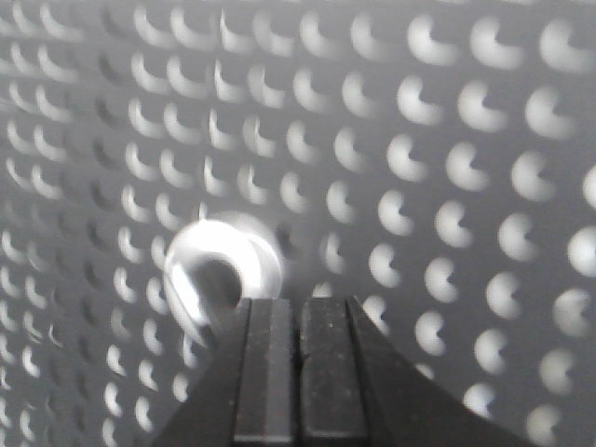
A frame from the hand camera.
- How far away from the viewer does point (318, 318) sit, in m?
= 0.103
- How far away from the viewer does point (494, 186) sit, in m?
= 0.137
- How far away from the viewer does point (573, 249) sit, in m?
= 0.131
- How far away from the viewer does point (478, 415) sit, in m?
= 0.073
